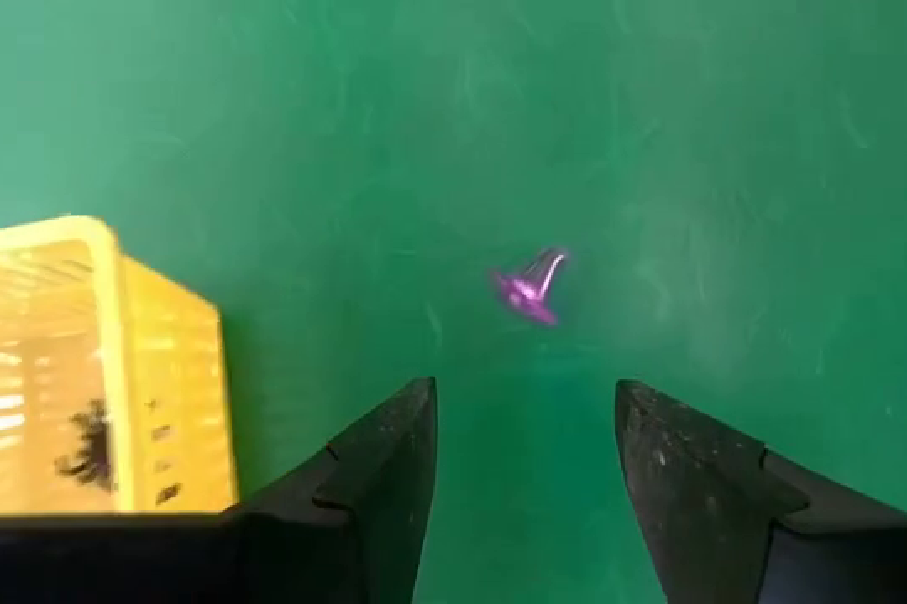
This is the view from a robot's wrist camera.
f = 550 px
From the end effector fingertips to the purple trinket at pixel column 528, row 289 it is 5.4 cm.
Only counting the approach direction, the yellow basket at pixel column 81, row 378 is forward of the fingertip plane by 5.4 cm.
